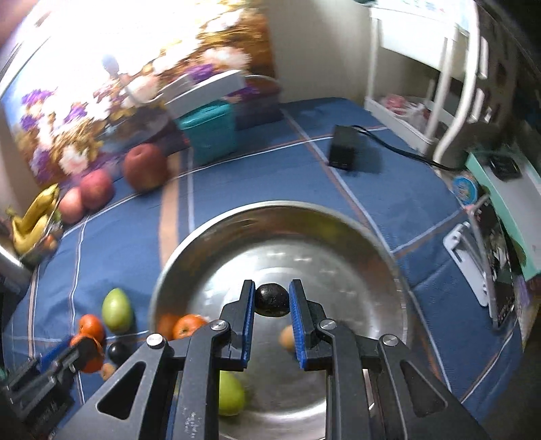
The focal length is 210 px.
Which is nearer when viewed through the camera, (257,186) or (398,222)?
(398,222)

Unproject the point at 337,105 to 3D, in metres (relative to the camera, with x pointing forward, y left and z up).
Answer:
(0.393, -0.158, 0.294)

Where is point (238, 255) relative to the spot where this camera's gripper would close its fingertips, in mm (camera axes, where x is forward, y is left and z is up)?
(88, 33, 13)

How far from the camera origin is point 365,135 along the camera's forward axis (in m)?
0.316

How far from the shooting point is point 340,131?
0.264 metres

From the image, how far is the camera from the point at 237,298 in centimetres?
19.5

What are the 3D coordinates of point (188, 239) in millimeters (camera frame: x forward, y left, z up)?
(197, 81, -7)

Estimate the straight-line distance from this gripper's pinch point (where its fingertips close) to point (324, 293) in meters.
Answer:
0.082

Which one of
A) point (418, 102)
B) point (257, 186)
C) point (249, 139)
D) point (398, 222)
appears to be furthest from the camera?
point (418, 102)

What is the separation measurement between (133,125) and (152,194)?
14.8cm

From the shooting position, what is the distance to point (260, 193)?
260 mm

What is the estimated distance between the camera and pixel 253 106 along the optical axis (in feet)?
1.081

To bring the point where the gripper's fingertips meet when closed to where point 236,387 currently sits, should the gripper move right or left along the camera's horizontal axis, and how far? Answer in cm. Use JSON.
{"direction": "left", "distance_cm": 2.7}

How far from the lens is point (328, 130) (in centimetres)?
33.2

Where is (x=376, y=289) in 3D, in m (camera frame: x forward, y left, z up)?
(0.170, -0.100, -0.053)

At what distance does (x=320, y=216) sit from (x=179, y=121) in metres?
0.239

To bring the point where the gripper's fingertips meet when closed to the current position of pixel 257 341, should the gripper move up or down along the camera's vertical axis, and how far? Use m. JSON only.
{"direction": "down", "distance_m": 0.063}

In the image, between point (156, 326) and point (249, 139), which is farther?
point (249, 139)

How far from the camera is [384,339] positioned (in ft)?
0.207

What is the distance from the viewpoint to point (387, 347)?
59 mm

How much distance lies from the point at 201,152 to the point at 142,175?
0.318 ft

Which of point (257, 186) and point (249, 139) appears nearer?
point (257, 186)

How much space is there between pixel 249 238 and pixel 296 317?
13.8 cm

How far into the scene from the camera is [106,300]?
0.559 ft

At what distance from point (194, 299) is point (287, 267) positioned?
0.334ft

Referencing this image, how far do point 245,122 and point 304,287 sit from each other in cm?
31.1

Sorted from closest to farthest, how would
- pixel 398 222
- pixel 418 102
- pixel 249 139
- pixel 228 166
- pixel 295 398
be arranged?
pixel 295 398
pixel 398 222
pixel 228 166
pixel 249 139
pixel 418 102
